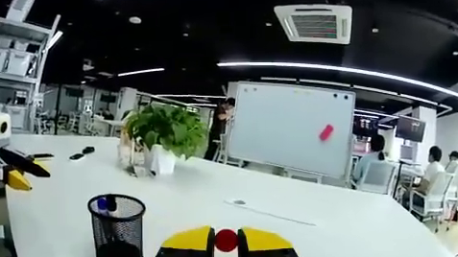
[request] Guess the length of the plant. Tell me briefly.
[reply] End to end, the plant spans about 36.3 centimetres.
[request] What is the direct line distance between the whiteboard at (x=278, y=123) and the pen holder at (x=117, y=214)? Answer in a sentence.
[reply] Going straight from the whiteboard at (x=278, y=123) to the pen holder at (x=117, y=214) covers 133.2 centimetres.
[request] Is the whiteboard nearer to the camera than the pen holder, or the other way round? Answer in a sentence.
[reply] Of the pen holder and the whiteboard, the camera is closer to the pen holder.
